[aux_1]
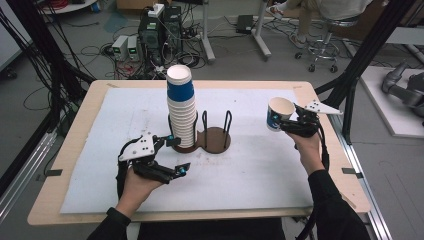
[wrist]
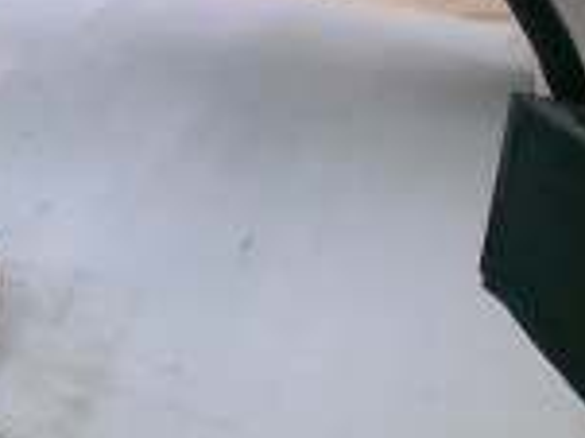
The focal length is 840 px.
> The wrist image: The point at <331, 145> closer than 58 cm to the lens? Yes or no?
Yes.
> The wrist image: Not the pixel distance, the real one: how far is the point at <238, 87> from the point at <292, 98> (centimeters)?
I'd say 2.7 cm.
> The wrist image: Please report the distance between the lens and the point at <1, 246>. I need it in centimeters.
That's 29.7 cm.
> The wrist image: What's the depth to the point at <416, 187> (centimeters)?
Roughly 37.1 cm.
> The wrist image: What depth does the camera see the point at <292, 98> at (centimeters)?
I'd estimate 42.2 cm.
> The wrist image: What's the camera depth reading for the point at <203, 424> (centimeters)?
25.1 cm.
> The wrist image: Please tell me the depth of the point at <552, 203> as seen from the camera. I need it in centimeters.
It's roughly 10.0 cm from the lens.
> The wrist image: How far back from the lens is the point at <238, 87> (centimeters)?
Roughly 42.4 cm.
